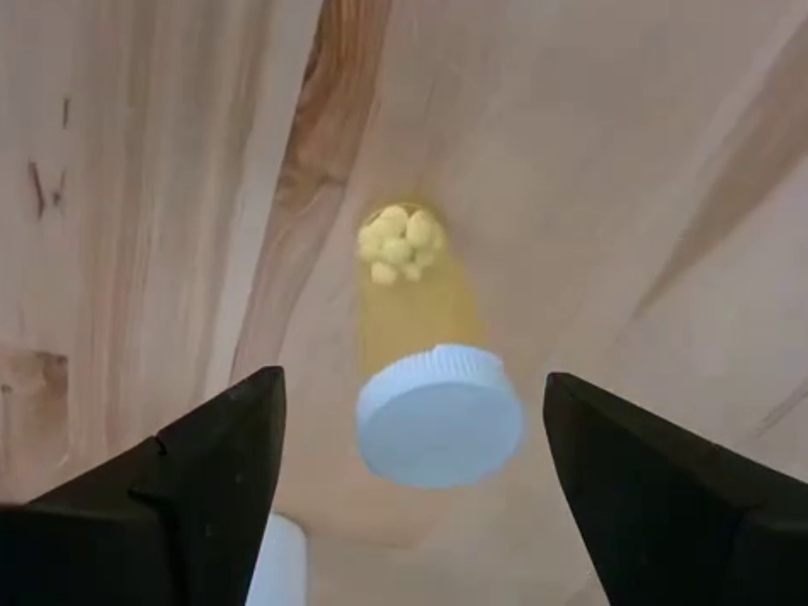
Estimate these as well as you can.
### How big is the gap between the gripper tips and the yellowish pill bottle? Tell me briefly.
The distance from the fingertips to the yellowish pill bottle is 4 cm.

